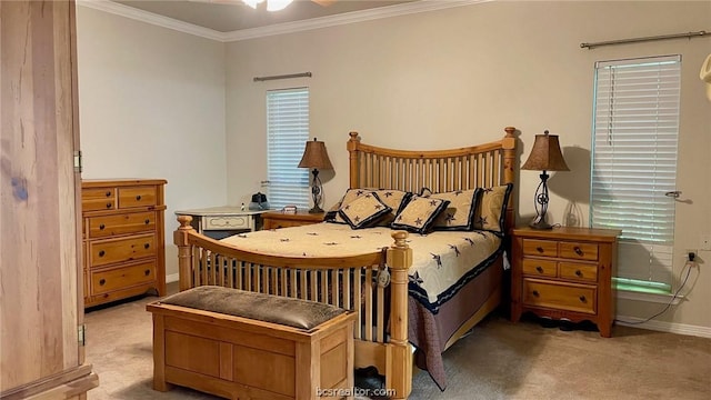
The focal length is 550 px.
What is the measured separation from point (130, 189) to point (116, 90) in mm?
1007

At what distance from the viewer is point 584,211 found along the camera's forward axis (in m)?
4.29

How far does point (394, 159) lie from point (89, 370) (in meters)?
3.76

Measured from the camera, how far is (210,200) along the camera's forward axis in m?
6.03

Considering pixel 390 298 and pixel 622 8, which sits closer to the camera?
pixel 390 298

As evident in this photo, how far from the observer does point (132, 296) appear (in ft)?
15.7

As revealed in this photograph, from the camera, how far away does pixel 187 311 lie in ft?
9.19

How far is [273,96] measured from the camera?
232 inches

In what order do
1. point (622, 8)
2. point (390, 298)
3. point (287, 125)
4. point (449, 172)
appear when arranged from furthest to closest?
1. point (287, 125)
2. point (449, 172)
3. point (622, 8)
4. point (390, 298)

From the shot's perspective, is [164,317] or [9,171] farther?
[164,317]

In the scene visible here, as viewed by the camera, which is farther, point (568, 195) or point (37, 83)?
point (568, 195)

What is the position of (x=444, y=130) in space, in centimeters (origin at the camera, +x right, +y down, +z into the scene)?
(79, -61, 487)

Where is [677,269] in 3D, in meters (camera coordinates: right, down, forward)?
(2.32, 0.50, 3.99)

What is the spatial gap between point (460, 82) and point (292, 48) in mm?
1873

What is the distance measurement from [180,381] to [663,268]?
3.40 m

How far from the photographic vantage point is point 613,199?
4.20 m

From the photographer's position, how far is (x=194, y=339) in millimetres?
2814

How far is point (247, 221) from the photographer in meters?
5.45

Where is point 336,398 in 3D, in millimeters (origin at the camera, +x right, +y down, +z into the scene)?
(-94, 960, 2674)

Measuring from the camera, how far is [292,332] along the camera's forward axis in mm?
2475

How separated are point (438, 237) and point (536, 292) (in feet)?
2.99

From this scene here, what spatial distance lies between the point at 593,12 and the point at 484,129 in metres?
1.19

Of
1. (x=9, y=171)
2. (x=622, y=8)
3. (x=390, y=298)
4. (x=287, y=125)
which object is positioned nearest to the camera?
(x=9, y=171)
